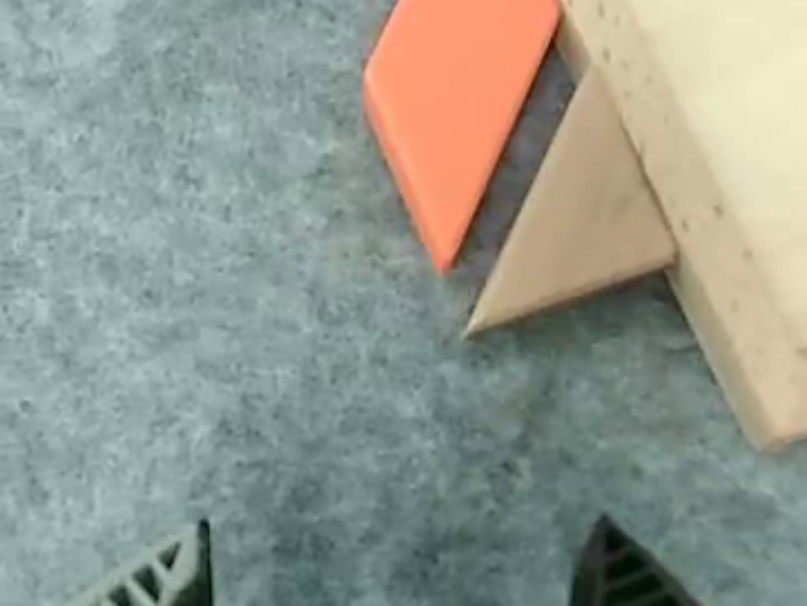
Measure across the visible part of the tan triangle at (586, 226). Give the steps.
True size: about 2.2 cm
Endpoints: (526, 199), (670, 265)
Size in the image = sqrt((670 - 526)^2 + (265 - 199)^2) = 158 px
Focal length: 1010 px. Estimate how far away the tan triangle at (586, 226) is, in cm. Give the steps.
Depth = focal length * true size / size in the image = 1010 * 2.2 / 158 = 14.1 cm
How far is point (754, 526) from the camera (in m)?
0.14
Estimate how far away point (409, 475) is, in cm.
13.9
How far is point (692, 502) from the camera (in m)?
0.14
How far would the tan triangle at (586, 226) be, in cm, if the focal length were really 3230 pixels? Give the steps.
Depth = focal length * true size / size in the image = 3230 * 2.2 / 158 = 45.0 cm
